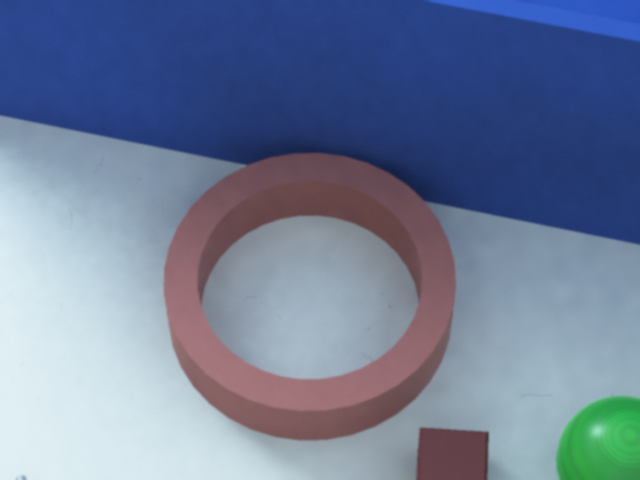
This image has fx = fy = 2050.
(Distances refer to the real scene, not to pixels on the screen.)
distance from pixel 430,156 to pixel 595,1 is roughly 11.2 centimetres
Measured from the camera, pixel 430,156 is 70.7 centimetres away.
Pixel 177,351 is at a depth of 69.5 centimetres.
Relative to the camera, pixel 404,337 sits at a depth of 68.0 centimetres.
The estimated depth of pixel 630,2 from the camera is 77.3 centimetres.
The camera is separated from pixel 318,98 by 69.2 centimetres.
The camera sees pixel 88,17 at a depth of 68.2 centimetres.
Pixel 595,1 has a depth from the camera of 77.3 centimetres.
